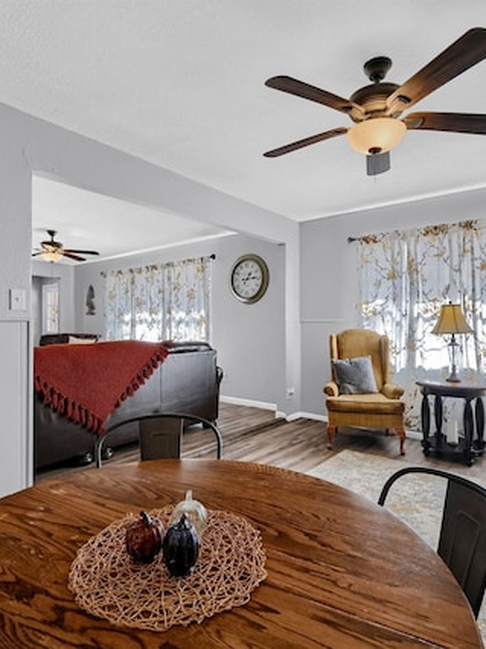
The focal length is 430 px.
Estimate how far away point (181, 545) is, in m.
0.844
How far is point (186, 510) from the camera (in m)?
0.964
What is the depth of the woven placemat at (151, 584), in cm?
82.3
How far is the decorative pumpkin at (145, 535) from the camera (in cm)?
88.2
